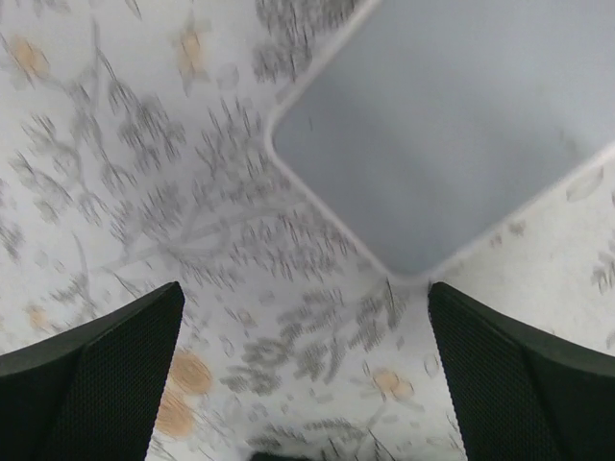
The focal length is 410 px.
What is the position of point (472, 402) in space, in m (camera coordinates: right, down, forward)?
(0.045, 0.047, 0.111)

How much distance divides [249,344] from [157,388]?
0.07 metres

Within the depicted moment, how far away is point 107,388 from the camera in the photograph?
9.4 centimetres

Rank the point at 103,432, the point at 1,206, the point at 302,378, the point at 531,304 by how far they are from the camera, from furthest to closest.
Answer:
the point at 1,206 → the point at 302,378 → the point at 531,304 → the point at 103,432

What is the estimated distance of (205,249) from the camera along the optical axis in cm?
17.8

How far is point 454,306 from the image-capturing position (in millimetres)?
126

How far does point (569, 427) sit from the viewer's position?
0.07 m

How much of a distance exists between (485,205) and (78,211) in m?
0.18

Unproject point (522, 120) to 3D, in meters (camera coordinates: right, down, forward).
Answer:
(0.055, -0.028, 0.105)

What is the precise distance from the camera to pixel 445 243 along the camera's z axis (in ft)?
0.41

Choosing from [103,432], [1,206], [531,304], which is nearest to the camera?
[103,432]

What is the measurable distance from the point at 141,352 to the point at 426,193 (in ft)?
0.31

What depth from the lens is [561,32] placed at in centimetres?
10.0

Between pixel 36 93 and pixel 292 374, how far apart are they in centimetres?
16.5

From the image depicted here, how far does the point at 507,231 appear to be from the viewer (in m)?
0.13

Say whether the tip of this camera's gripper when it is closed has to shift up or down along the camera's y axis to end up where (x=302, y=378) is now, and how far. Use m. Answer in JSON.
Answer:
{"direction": "down", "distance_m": 0.048}

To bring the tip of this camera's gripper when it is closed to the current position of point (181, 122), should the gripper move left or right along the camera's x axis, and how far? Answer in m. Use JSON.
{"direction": "left", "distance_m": 0.048}

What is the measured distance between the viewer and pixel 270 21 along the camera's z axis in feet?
0.44

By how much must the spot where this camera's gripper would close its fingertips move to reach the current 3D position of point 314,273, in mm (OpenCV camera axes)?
(3, -3, 16)

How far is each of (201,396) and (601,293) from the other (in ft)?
0.61

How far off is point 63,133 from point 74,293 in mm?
88

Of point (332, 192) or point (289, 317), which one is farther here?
point (289, 317)

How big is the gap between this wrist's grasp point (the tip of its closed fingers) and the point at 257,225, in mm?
34

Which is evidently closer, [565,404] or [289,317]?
[565,404]

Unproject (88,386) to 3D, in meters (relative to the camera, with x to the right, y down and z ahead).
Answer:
(-0.046, 0.033, 0.087)

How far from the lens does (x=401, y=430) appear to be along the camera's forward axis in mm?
182

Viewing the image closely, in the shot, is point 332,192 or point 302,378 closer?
point 332,192
